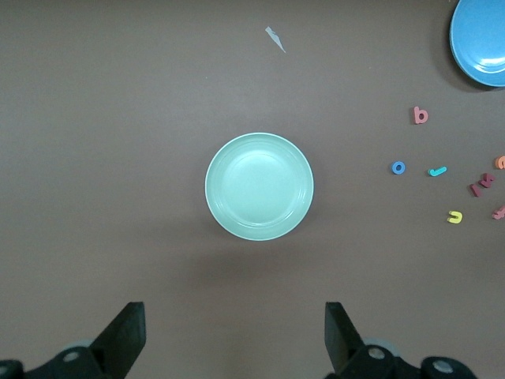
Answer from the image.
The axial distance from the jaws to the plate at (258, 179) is 0.416 metres.
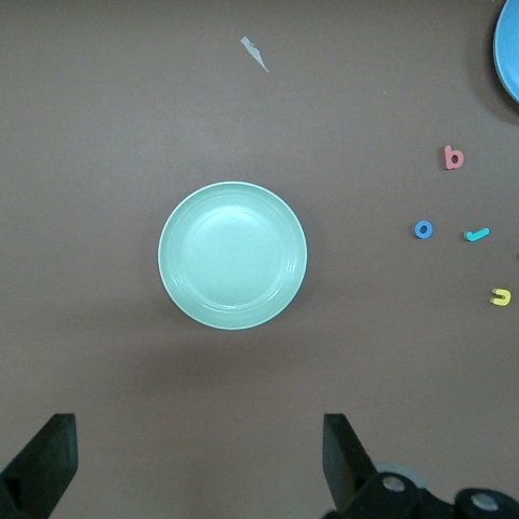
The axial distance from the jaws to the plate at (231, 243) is 0.416 metres.
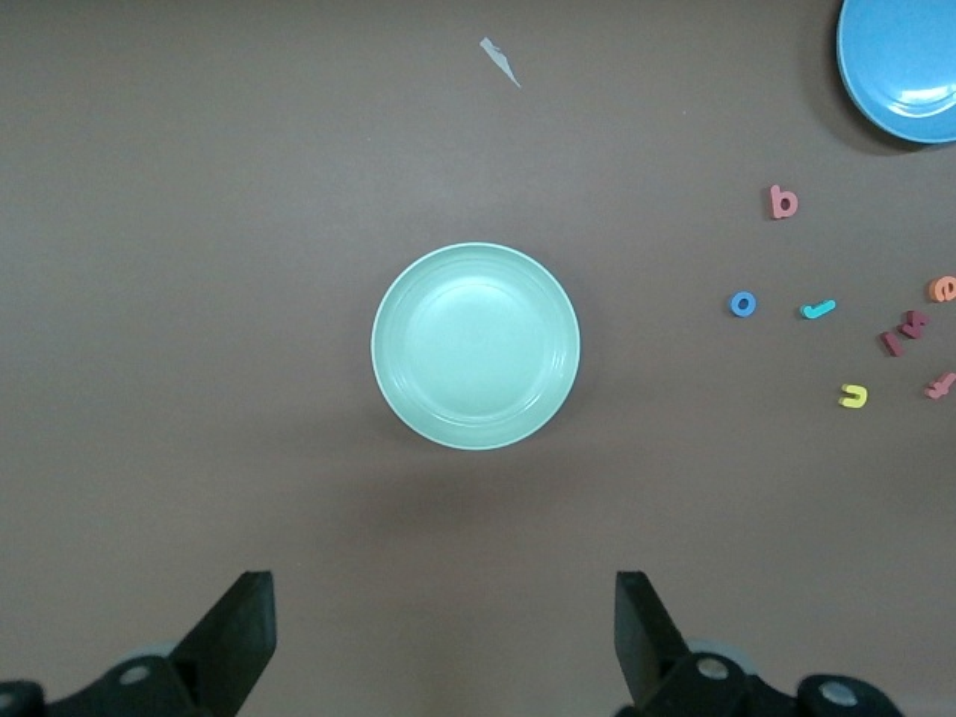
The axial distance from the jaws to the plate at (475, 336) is 0.409 metres.
